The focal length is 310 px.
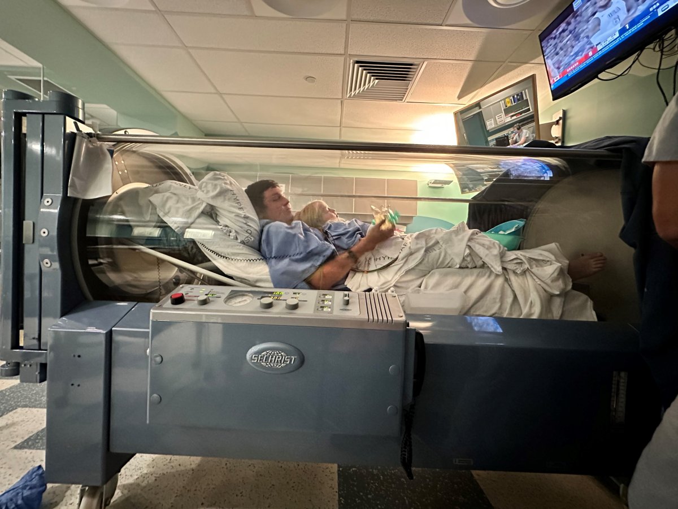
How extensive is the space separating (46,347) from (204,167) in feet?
2.47

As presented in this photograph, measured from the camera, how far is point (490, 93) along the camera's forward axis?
127 inches

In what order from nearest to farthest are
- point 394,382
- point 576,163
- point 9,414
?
1. point 394,382
2. point 576,163
3. point 9,414

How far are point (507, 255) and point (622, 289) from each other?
43 cm

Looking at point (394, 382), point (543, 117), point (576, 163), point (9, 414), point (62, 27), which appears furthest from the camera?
point (543, 117)

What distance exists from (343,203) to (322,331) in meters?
0.57

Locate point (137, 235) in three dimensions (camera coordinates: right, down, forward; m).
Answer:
(-0.69, -0.06, 1.05)

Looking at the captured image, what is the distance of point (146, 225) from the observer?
1.05m

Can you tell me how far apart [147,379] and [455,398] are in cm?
86

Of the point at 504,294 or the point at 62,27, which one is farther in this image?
the point at 62,27

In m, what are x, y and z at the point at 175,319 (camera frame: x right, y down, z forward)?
(-0.41, 0.16, 0.77)

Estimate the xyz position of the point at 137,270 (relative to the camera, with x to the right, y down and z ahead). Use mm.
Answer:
(-696, 54, 1065)

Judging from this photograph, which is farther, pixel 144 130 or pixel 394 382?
pixel 144 130

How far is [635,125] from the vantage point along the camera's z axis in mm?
1834

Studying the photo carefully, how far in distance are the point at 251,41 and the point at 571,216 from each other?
8.64 feet

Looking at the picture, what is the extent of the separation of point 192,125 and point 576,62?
445cm

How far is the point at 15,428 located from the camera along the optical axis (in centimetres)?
133

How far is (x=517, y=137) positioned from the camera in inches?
114

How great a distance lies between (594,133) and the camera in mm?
2254

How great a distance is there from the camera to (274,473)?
117 cm

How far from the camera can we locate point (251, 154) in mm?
1208

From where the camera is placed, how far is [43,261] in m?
0.91

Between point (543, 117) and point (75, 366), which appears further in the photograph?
point (543, 117)
